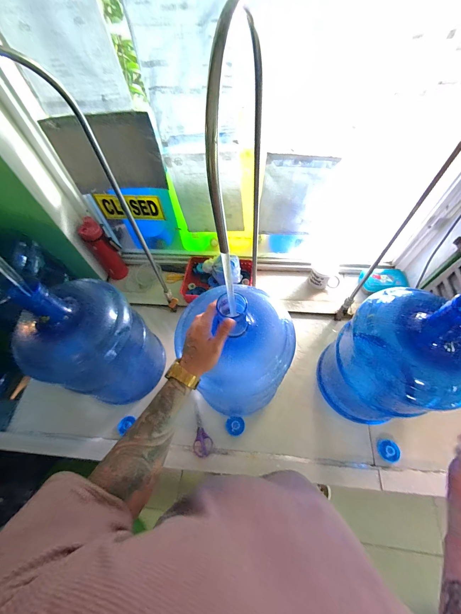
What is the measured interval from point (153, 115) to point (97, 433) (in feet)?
3.064

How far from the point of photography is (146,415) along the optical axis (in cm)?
41.3

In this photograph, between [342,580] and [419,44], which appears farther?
[419,44]

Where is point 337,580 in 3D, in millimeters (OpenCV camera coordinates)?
(99, 254, 234)

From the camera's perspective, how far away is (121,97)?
0.610m

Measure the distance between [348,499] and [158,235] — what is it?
156.8cm

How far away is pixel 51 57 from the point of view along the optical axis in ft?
1.814

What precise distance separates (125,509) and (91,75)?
0.851 m

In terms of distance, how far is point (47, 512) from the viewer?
27.5 centimetres

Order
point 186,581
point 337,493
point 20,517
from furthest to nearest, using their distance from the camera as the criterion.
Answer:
point 337,493, point 20,517, point 186,581

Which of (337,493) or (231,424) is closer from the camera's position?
(231,424)

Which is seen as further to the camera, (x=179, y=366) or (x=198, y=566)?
(x=179, y=366)

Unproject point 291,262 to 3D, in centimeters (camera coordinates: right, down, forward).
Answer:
(24.2, -17.8, 100.7)

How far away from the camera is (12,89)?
624mm

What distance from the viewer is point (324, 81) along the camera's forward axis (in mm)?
601

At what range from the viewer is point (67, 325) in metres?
0.515

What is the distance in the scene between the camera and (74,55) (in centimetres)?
55.1

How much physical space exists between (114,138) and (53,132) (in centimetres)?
14.9

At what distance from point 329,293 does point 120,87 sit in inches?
34.83

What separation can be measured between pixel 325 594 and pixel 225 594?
9.3 centimetres

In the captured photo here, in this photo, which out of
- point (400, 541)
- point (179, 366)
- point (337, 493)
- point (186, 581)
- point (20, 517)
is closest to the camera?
point (186, 581)

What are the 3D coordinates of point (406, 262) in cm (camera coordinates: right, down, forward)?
(65.8, -16.5, 94.7)

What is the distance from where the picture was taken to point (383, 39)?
52.3 centimetres
